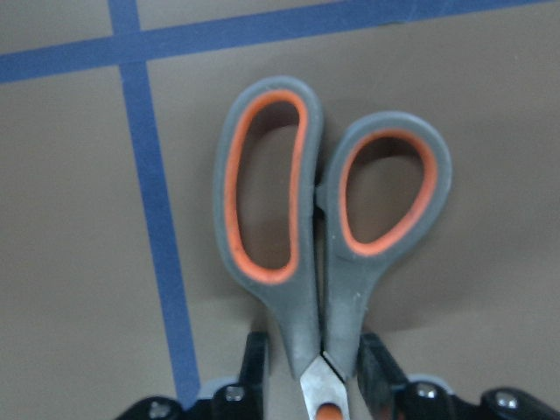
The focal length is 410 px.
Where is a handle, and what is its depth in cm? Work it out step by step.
Pixel: (286, 289)
Edge pixels: (216, 226), (312, 227)
Span in the image = √((312 - 216)² + (227 - 226)²) = 96 px
Real span ≈ 3.4 cm
Distance from the camera = focal length · real span / span in the image = 410 · 3.4 / 96 = 14.5 cm
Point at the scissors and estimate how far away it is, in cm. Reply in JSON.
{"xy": [321, 353], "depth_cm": 14.6}
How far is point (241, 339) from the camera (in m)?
0.15
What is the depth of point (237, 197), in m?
0.15
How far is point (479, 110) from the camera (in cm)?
13.9
